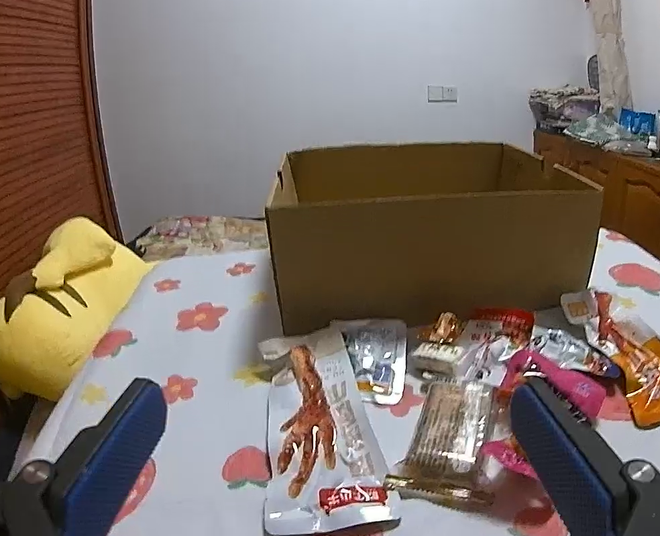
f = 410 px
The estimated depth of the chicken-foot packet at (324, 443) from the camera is 9.4 in.
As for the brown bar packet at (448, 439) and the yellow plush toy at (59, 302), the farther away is the yellow plush toy.
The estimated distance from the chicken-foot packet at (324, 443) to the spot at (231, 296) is 9.5 in.
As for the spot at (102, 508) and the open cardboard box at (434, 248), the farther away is the open cardboard box at (434, 248).
